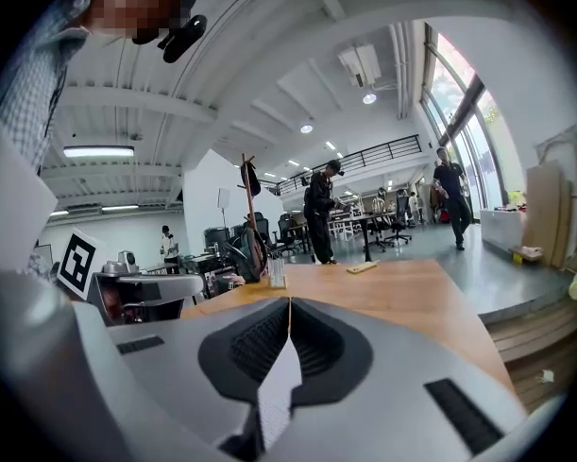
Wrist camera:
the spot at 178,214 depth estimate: 425 cm
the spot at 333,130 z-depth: 489 cm
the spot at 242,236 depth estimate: 114 cm
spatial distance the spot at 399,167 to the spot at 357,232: 295 cm
